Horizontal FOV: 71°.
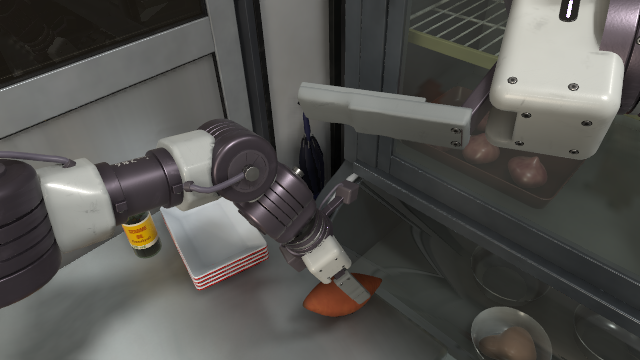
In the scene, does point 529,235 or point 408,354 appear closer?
point 408,354

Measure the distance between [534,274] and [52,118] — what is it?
0.864 m

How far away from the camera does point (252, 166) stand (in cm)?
44.3

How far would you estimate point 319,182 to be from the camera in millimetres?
1209

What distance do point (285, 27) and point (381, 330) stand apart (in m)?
0.645

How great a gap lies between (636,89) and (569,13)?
4.6 centimetres

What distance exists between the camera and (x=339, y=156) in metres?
1.328

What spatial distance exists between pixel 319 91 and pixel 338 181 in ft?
2.694

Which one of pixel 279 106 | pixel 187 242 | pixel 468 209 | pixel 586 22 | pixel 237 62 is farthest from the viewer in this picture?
pixel 279 106

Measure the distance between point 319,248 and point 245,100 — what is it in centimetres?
53.2

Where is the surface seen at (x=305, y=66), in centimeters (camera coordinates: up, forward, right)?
(27.0, 107.5, -3.4)

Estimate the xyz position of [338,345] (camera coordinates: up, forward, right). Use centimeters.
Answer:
(-25.9, 70.9, 2.9)

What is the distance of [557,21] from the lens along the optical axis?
0.212m

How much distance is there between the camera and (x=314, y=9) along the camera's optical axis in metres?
1.012

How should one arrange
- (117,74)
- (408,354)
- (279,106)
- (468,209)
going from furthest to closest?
1. (279,106)
2. (468,209)
3. (117,74)
4. (408,354)

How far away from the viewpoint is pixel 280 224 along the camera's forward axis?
506 millimetres

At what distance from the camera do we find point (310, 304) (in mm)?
705

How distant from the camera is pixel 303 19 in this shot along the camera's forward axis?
1.001m

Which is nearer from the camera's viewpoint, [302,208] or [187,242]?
[302,208]

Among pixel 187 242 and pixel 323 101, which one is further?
pixel 187 242

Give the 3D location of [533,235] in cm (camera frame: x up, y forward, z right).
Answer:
(-9.8, 79.7, 37.6)

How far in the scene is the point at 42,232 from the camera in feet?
1.158

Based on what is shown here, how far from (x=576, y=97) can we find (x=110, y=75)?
745 millimetres
